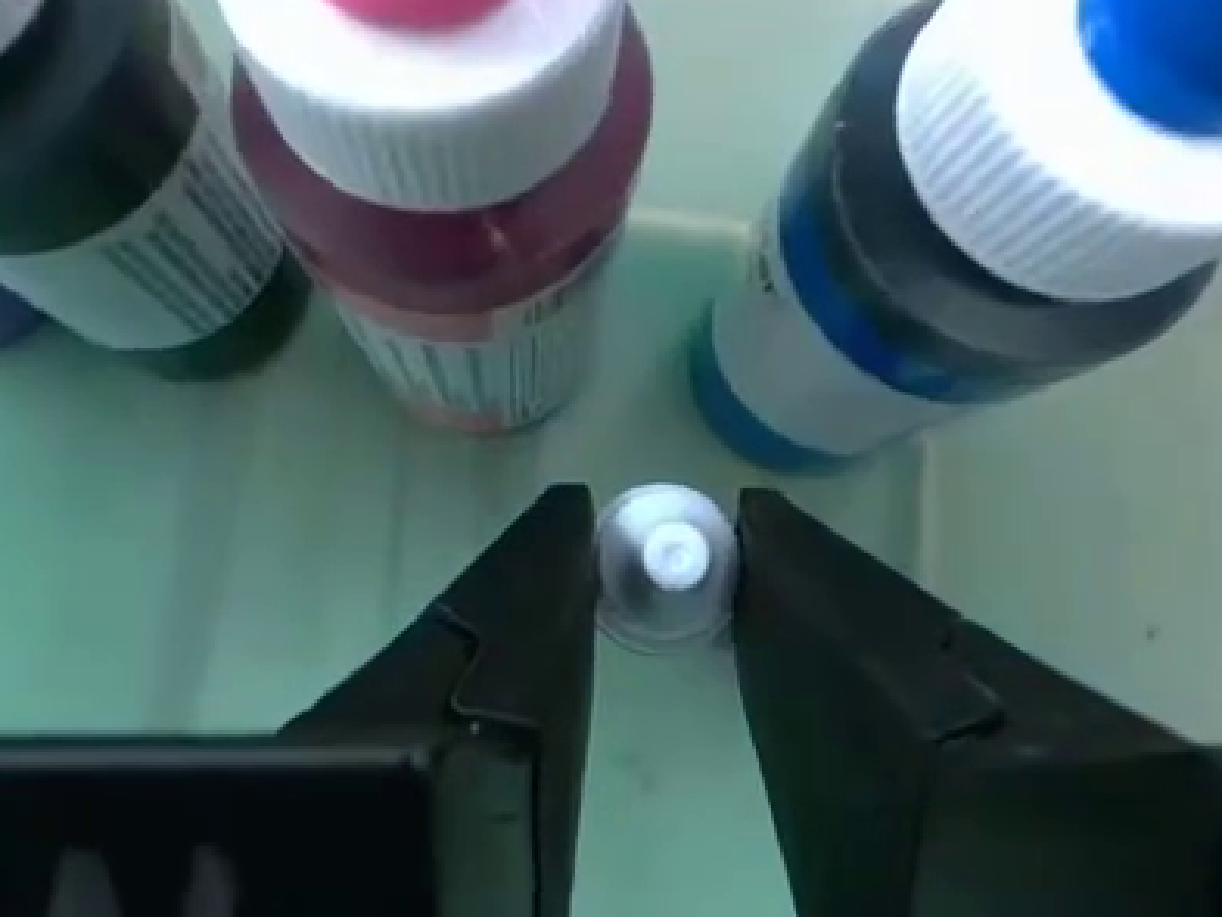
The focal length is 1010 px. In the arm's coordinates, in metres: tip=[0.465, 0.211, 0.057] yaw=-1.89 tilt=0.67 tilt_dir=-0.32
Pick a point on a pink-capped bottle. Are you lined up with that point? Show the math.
Pink-capped bottle: pixel (443, 104)
Spot straight below the gripper: (682, 541)
Error right in the image ≈ -0.019 m
Error up in the image ≈ 0.018 m
Image right, in the arm's axes = (cos(yaw), sin(yaw)) = (cos(-1.89), sin(-1.89)) = (-0.314, -0.949)
Image up, in the arm's axes = (-sin(yaw), cos(yaw)) = (0.949, -0.314)
Move = error right · image right + error up · image up = -0.019 · (-0.314, -0.949) + 0.018 · (0.949, -0.314) = (0.023, 0.012) m
Target = tip + move = (0.465, 0.211) + (0.023, 0.012) = (0.488, 0.223) m
Length of the move = √(0.023² + 0.012²) = 0.026 m
Lined up (within 0.02 m)? 0.026 ≥ 0.02, so no
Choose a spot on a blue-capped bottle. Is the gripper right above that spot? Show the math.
Blue-capped bottle: pixel (1033, 153)
Spot straight below the gripper: (682, 541)
Error right in the image ≈ 0.019 m
Error up in the image ≈ 0.017 m
Image right, in the arm's axes = (cos(yaw), sin(yaw)) = (cos(-1.89), sin(-1.89)) = (-0.314, -0.949)
Image up, in the arm's axes = (-sin(yaw), cos(yaw)) = (0.949, -0.314)
Move = error right · image right + error up · image up = 0.019 · (-0.314, -0.949) + 0.017 · (0.949, -0.314) = (0.010, -0.023) m
Target = tip + move = (0.465, 0.211) + (0.010, -0.023) = (0.475, 0.188) m
Length of the move = √(0.010² + (-0.023)²) = 0.025 m
Lined up (within 0.02 m)? 0.025 ≥ 0.02, so no
